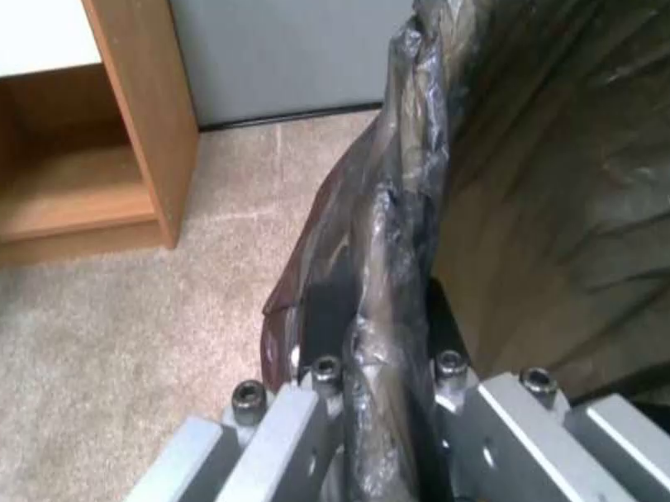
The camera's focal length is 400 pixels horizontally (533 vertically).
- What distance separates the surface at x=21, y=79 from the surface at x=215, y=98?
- The surface at x=21, y=79 and the surface at x=215, y=98 sit about 400mm from each other.
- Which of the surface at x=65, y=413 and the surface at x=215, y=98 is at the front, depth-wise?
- For the surface at x=65, y=413 versus the surface at x=215, y=98, closer to the camera is the surface at x=65, y=413.
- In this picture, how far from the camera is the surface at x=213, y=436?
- The camera sees the surface at x=213, y=436 at a depth of 86mm.
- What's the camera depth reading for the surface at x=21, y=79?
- From the lens, the surface at x=21, y=79 is about 868mm away.
